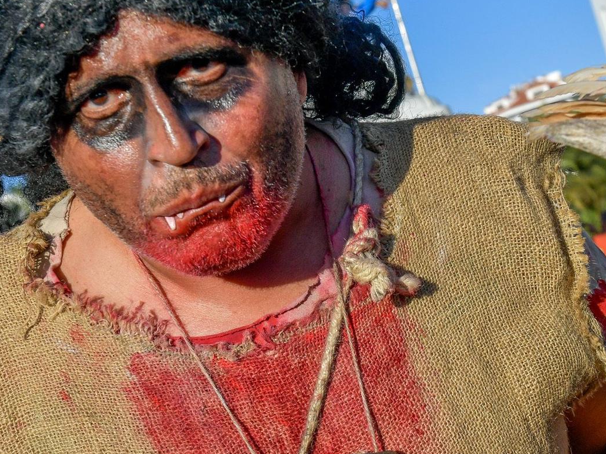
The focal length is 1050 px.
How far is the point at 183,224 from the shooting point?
172cm

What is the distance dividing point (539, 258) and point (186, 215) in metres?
0.66

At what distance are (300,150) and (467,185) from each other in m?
0.35

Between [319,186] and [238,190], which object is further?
[319,186]

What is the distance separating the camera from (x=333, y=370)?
1.81 meters

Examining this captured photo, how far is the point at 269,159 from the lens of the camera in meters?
1.76

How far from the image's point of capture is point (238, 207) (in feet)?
5.68

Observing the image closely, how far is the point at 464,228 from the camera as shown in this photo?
1931 mm

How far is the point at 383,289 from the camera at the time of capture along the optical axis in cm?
183

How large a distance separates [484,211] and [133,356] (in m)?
0.69

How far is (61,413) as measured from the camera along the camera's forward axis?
182cm

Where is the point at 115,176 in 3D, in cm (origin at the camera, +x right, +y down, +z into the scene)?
(-30, -8, 174)

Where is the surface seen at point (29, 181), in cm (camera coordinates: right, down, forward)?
(-55, -9, 217)

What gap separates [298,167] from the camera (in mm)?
1833

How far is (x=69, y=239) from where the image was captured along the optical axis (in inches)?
81.3

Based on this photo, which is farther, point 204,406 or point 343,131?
point 343,131

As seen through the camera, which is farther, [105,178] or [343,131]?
[343,131]

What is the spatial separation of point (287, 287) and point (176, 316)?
0.20m

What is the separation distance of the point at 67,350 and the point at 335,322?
1.55 ft

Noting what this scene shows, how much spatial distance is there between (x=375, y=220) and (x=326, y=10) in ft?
1.35

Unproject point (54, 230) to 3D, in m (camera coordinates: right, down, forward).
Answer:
(-0.48, 0.01, 2.08)
